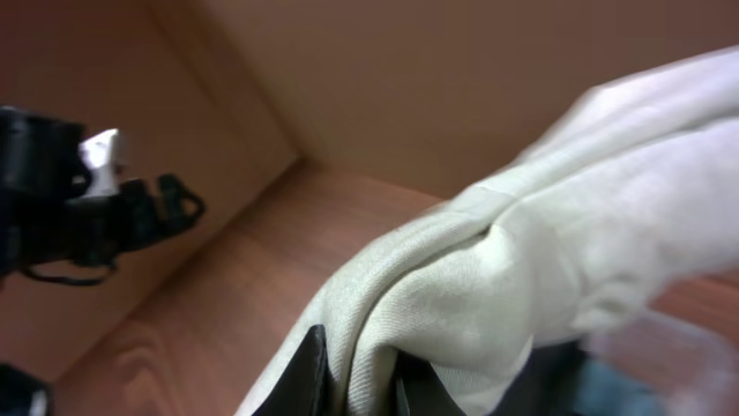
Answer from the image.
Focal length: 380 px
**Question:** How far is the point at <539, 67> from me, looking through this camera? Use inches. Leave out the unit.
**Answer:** 15.4

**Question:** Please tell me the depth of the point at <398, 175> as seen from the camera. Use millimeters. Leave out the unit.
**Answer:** 784

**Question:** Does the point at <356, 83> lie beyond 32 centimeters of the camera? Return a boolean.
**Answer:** True

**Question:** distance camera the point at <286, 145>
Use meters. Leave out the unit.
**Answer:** 1.075

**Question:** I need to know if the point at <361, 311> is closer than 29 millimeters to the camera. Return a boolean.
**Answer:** False

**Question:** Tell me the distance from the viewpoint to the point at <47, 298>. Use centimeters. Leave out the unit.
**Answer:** 78.9

